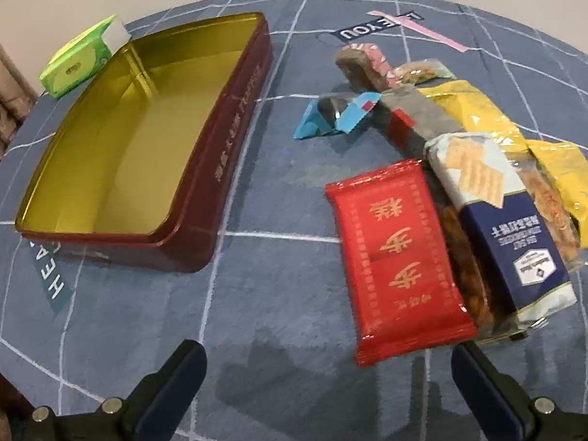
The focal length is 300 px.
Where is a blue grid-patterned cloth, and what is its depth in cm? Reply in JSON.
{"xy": [291, 440], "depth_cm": 13.2}
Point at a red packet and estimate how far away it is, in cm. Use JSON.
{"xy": [407, 300], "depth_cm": 14.0}
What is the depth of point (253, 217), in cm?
18.0
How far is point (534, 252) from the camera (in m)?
0.128
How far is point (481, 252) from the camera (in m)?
0.134
